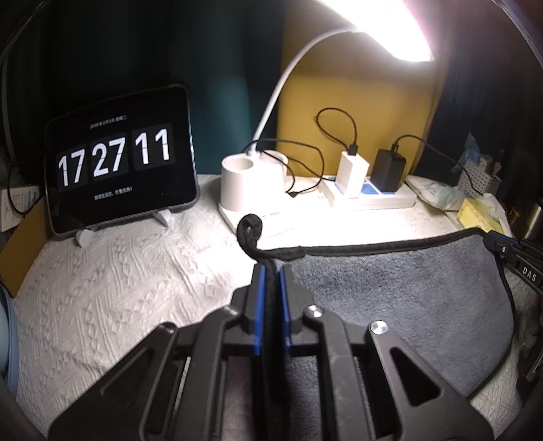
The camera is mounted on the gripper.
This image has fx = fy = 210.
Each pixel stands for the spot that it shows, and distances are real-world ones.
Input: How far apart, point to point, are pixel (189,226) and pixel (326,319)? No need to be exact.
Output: around 9 inches
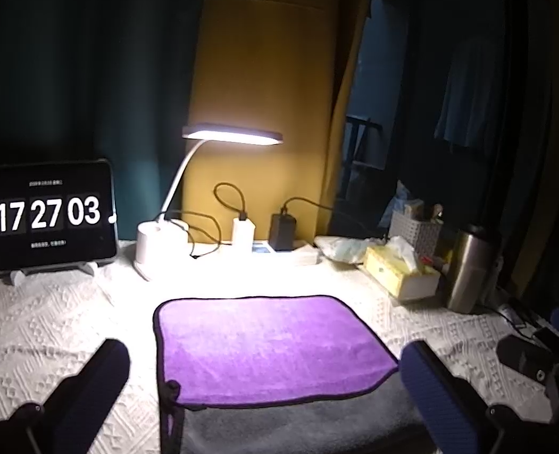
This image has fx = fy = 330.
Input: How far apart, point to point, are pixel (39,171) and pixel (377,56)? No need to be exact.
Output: around 106 inches
